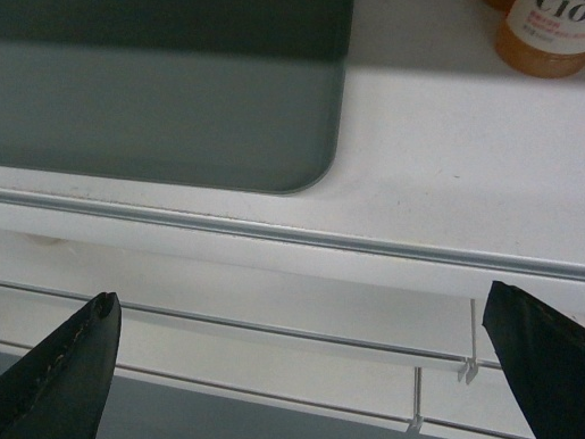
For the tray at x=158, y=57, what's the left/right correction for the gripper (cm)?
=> left 9.1
